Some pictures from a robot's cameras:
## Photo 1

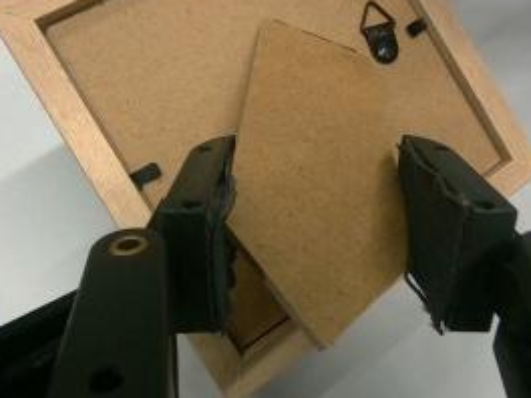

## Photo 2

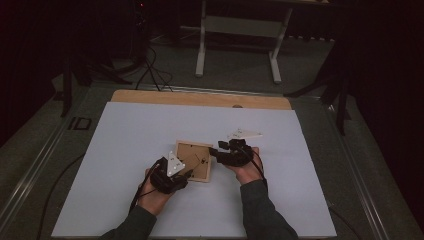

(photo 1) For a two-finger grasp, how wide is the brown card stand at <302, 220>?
The brown card stand at <302, 220> is approximately 1.4 inches in width.
